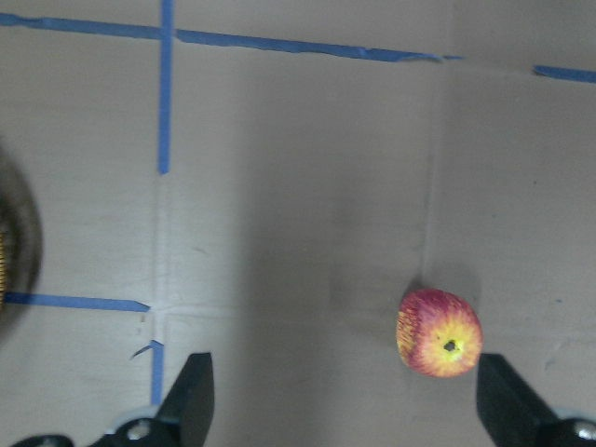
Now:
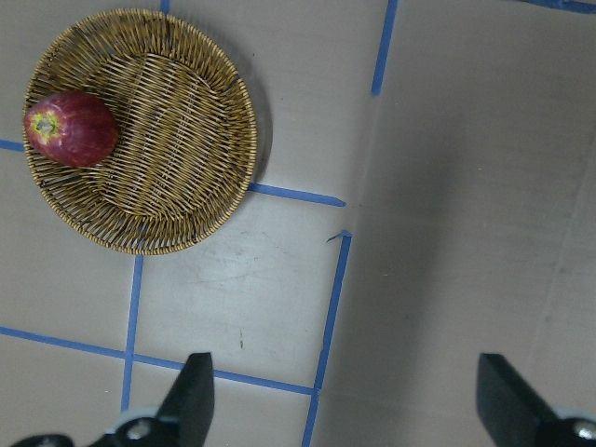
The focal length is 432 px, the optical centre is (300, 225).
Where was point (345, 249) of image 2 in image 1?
[158, 363]
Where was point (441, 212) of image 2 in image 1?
[268, 303]
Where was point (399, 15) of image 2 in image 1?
[177, 74]
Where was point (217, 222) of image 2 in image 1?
out of view
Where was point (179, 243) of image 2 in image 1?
out of view
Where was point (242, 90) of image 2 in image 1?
out of view
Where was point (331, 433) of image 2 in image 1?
out of view
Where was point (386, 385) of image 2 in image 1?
out of view
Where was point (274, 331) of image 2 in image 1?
out of view
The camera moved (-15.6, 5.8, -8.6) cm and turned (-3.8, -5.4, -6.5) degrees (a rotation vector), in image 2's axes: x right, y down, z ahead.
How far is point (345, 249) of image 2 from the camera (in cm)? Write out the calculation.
Match in image 1: (158, 363)
Lens distortion: small
With the camera's turn undone = (158, 363) rotated by (3.8, 5.4, 6.5) degrees = (192, 315)
Parallax in x = 192 - 345 = -153 px
Pixels from centre = 192 - 300 = -108 px
Depth = (focal length * move right - pixels from centre * move ahead) / parallax = (432 * (-15.6) - (-108) * (-8.6)) / (-153) = (-6739.2 - 928.8) / (-153) = -7668 / (-153) = 50.1 cm
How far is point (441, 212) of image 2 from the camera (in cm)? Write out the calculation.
Match in image 1: (268, 303)
Lens distortion: small
With the camera's turn undone = (268, 303) rotated by (3.8, 5.4, 6.5) degrees = (302, 272)
Parallax in x = 302 - 441 = -139 px
Pixels from centre = 302 - 300 = 2 px
Depth = (focal length * move right - pixels from centre * move ahead) / parallax = (432 * (-15.6) - 2 * (-8.6)) / (-139) = (-6739.2 - (-17.2)) / (-139) = -6722 / (-139) = 48.4 cm
